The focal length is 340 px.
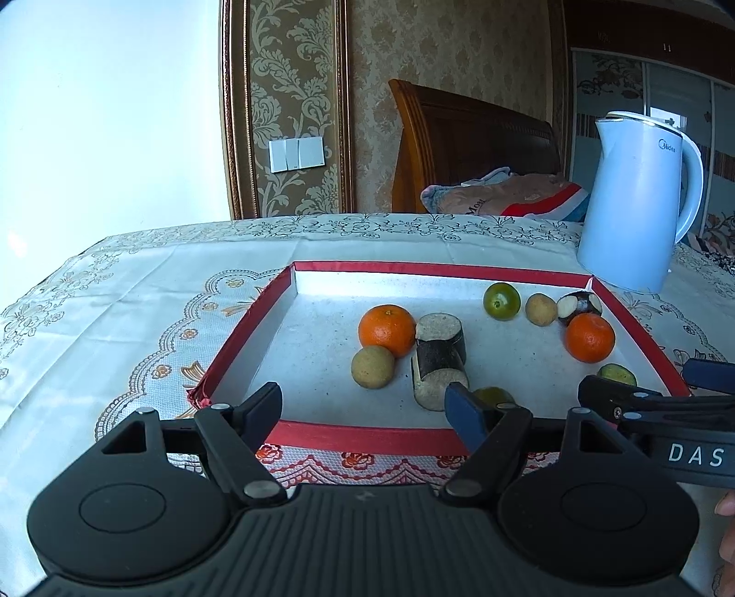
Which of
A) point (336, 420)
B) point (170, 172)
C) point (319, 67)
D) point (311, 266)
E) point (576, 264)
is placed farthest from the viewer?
point (319, 67)

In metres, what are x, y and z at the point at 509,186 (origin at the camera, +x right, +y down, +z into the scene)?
(0.612, -0.500, 1.296)

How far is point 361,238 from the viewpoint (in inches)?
19.30

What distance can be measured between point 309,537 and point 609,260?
1.559 ft

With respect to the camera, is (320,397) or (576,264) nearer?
(320,397)

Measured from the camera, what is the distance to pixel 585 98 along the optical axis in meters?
2.512

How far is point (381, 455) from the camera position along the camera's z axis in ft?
0.595

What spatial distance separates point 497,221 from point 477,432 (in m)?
0.565

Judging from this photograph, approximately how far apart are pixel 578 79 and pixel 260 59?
3.499 metres

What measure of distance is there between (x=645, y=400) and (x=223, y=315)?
1.098 feet

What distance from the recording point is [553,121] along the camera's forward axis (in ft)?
7.088

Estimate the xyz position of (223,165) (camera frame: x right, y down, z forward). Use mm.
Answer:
(-357, -355, 771)

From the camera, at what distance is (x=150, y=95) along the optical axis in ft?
1.966

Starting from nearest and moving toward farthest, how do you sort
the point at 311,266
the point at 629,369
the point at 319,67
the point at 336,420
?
the point at 336,420, the point at 629,369, the point at 311,266, the point at 319,67

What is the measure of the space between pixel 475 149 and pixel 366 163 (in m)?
0.581

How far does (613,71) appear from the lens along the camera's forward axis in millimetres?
2134

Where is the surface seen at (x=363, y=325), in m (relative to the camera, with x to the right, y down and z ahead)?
(-0.001, 0.014, 0.249)

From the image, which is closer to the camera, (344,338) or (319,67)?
(344,338)

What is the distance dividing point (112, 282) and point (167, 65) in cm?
60.1

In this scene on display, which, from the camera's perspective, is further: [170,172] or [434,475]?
[170,172]

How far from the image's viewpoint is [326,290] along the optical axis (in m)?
0.339

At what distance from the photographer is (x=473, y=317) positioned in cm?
29.9

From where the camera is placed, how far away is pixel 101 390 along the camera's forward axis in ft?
0.701
